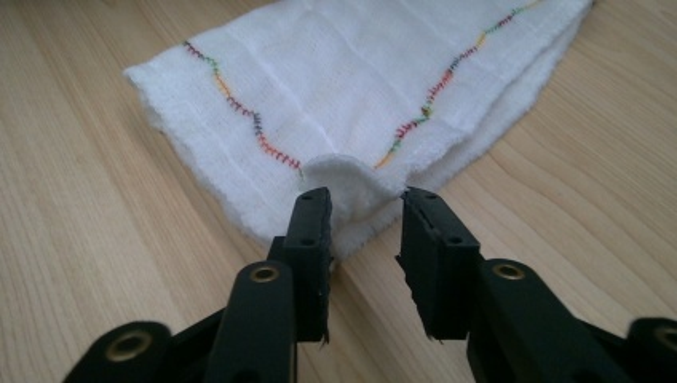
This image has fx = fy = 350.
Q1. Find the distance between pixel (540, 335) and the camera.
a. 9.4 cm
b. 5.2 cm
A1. b.

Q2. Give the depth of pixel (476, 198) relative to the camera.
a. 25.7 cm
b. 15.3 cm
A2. b.

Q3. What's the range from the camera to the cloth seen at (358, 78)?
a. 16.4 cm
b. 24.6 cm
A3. a.

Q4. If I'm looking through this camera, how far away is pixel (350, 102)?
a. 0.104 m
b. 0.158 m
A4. b.

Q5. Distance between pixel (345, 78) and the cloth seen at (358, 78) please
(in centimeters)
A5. 0.6 cm

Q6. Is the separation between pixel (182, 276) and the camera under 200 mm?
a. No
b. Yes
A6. b.

